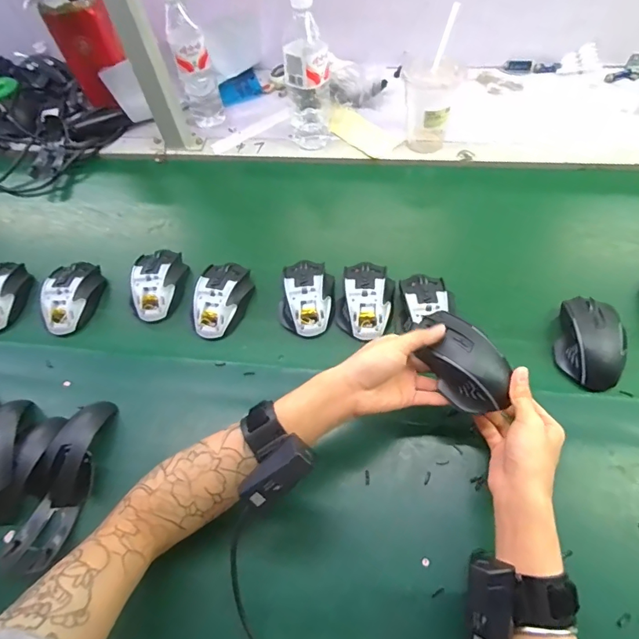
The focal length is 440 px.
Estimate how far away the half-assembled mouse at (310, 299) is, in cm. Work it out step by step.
Opposite edges: (306, 260), (306, 338)
Real span: about 10.5 cm
Span in the image = 338 - 260 = 78 px
Distance from the camera = focal length * real span / span in the image = 440 * 10.5 / 78 = 59.2 cm
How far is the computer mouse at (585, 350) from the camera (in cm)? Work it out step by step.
Opposite edges: (589, 297), (589, 391)
Real span: about 11.1 cm
Span in the image = 391 - 297 = 94 px
Distance from the camera = focal length * real span / span in the image = 440 * 11.1 / 94 = 52.0 cm
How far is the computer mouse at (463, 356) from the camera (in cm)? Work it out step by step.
Opposite edges: (424, 317), (503, 409)
Real span: about 12.3 cm
Span in the image = sqrt((503 - 424)^2 + (409 - 317)^2) = 121 px
Distance from the camera = focal length * real span / span in the image = 440 * 12.3 / 121 = 44.7 cm
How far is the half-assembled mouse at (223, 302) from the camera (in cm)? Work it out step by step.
Opposite edges: (222, 264), (222, 338)
Real span: about 10.0 cm
Span in the image = 338 - 264 = 74 px
Distance from the camera = focal length * real span / span in the image = 440 * 10.0 / 74 = 59.5 cm
